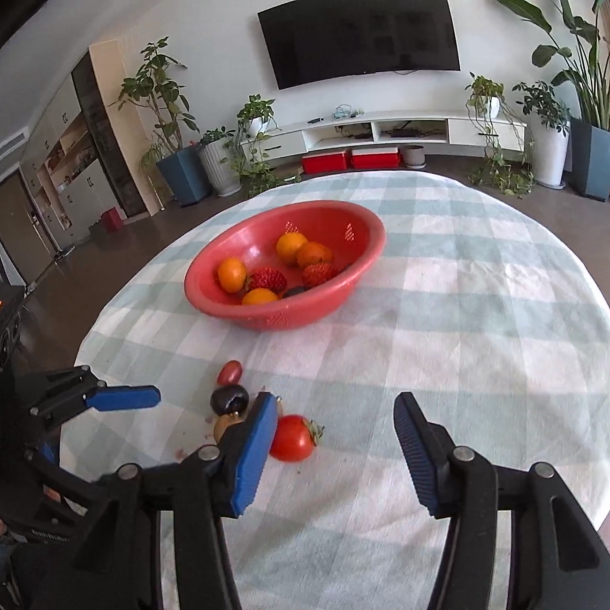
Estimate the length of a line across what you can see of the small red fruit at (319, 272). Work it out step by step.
True size ~ 3.1 cm
Opposite edges: (302, 279), (334, 268)
Size in the image = sqrt((334 - 302)**2 + (279 - 268)**2) = 34 px
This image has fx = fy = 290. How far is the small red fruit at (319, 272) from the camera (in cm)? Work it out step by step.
Depth = focal length * true size / size in the image = 290 * 3.1 / 34 = 26.4 cm
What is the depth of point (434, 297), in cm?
25.3
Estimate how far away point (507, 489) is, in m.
0.062
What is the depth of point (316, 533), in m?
0.138
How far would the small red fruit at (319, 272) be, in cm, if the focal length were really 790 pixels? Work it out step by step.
Depth = focal length * true size / size in the image = 790 * 3.1 / 34 = 72.0 cm
